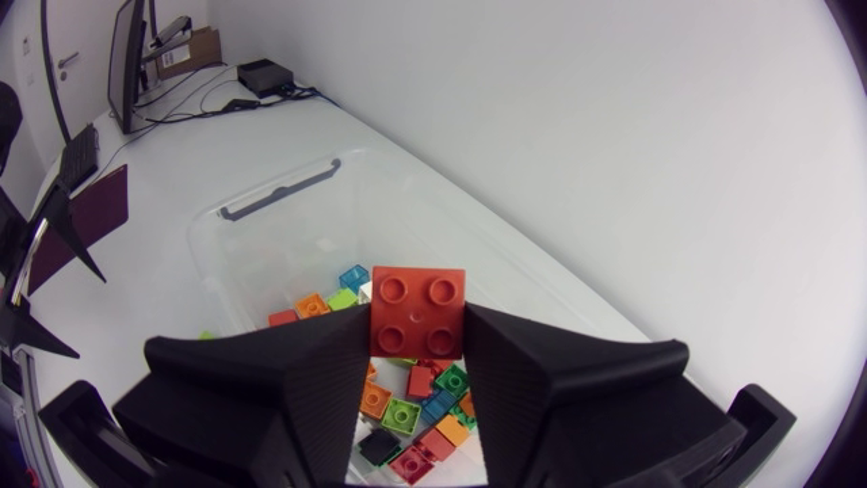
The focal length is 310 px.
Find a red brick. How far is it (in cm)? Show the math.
Pixel: (416, 311)
Edge pixels: (415, 358), (419, 268)
Apparent size = √((419 - 415)² + (358 - 268)²) = 90 px
Actual size ≈ 2.9 cm
Distance = focal length × actual size / apparent size = 310 × 2.9 / 90 = 10.0 cm
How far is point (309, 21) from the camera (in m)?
0.670
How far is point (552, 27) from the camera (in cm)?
31.0
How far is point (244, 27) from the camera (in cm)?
102.4
